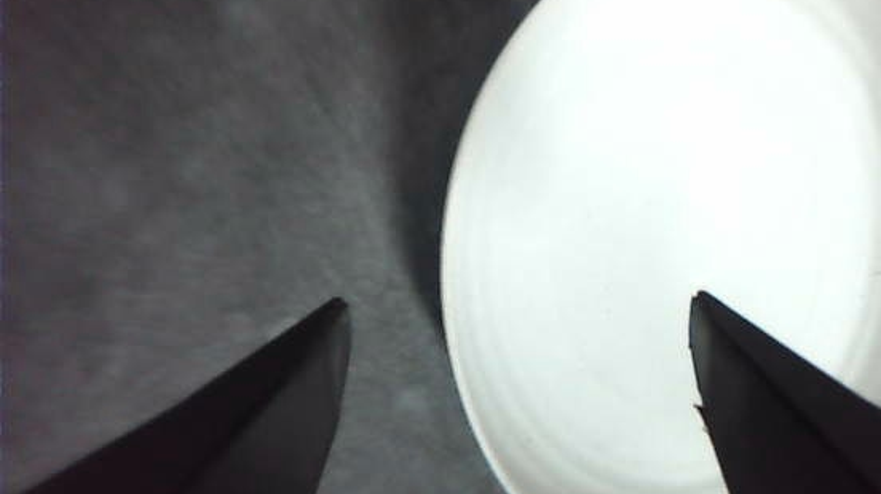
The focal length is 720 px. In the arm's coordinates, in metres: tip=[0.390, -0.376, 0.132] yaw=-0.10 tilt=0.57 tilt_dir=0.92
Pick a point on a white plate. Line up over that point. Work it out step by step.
White plate: pixel (722, 113)
Spot straight below the gripper: (436, 286)
Gap right in the picture ≈ 0.106 m
Gap up in the picture ≈ 0.055 m
Picture right, in the arm's axes = (cos(yaw), sin(yaw)) = (cos(-0.10), sin(-0.10)) = (0.995, -0.100)
Picture up, in the arm's axes = (-sin(yaw), cos(yaw)) = (0.100, 0.995)
Move = gap right × picture right + gap up × picture up = 0.106 × (0.995, -0.100) + 0.055 × (0.100, 0.995) = (0.111, 0.044) m
New position = tip + move = (0.390, -0.376) + (0.111, 0.044) = (0.501, -0.332) m
Length of the move = √(0.111² + 0.044²) = 0.119 m
Lined up before moving (within 0.02 m)? 0.119 ≥ 0.02, so no
